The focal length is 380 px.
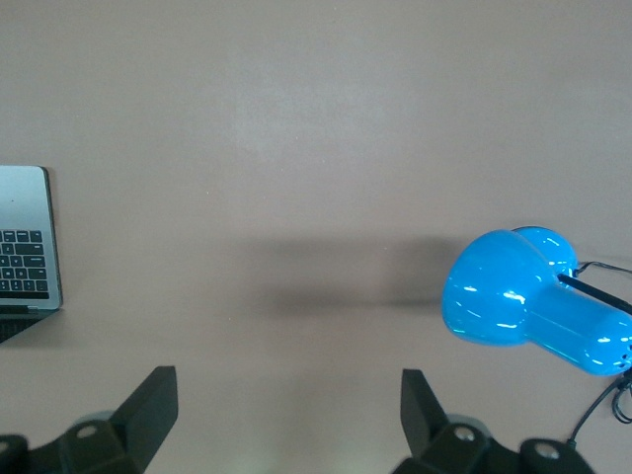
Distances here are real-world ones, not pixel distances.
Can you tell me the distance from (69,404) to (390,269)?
55.2 cm

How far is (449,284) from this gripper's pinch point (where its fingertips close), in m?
0.229

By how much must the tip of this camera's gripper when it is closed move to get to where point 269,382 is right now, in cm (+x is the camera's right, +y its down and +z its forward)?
(-6.7, 16.6, 43.4)

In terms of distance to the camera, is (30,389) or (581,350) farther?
(30,389)

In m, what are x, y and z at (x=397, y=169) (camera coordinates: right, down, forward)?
(0.111, -0.097, 0.538)

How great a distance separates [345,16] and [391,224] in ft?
0.943

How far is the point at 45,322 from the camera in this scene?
0.580m

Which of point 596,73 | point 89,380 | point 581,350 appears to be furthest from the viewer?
point 89,380

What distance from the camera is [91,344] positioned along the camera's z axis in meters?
0.586

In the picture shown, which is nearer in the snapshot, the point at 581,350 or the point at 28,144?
the point at 581,350

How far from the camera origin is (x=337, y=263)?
563 millimetres

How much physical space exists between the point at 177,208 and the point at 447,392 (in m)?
0.501

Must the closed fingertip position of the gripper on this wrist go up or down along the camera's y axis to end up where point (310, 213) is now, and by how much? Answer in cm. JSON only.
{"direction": "up", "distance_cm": 9.5}

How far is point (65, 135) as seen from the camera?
530mm

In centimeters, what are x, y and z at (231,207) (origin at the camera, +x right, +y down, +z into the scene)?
(-12.4, -4.4, 54.8)

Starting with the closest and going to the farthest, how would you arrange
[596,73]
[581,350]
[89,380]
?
[581,350], [596,73], [89,380]

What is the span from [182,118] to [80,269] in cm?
27.2

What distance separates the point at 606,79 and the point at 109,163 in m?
0.698

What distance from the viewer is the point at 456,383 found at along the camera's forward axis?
1.963 feet

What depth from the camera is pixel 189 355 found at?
23.20 inches

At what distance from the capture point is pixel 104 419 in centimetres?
11.1

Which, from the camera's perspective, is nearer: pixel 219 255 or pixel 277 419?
pixel 219 255

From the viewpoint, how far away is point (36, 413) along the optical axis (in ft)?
1.995

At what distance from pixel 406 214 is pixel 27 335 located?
0.606m

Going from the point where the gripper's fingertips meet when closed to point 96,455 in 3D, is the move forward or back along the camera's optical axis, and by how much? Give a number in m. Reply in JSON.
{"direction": "back", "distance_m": 0.070}

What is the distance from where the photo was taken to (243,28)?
1.655ft

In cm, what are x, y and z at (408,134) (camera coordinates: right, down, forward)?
(12.5, -14.4, 53.0)
